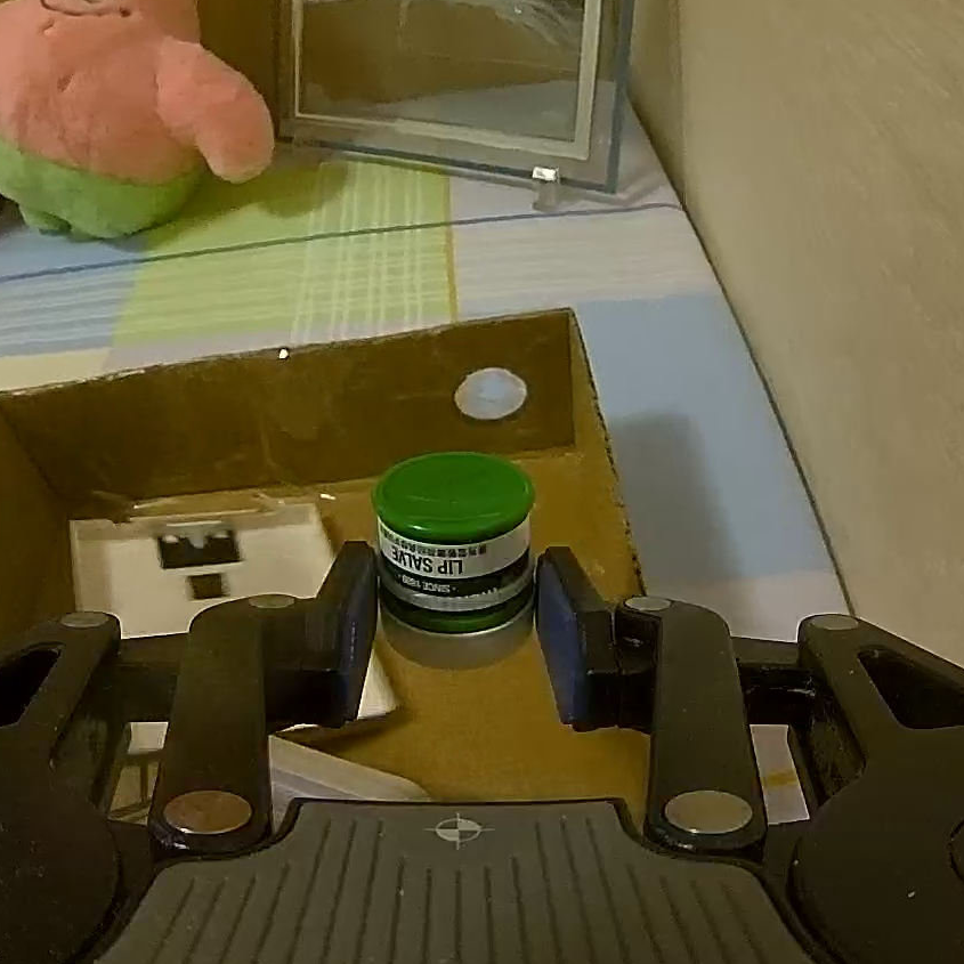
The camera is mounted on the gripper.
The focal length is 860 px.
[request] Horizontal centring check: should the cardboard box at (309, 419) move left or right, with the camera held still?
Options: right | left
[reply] right
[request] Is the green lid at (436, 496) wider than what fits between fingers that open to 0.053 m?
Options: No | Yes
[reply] No
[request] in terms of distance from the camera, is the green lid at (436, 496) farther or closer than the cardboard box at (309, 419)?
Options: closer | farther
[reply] closer
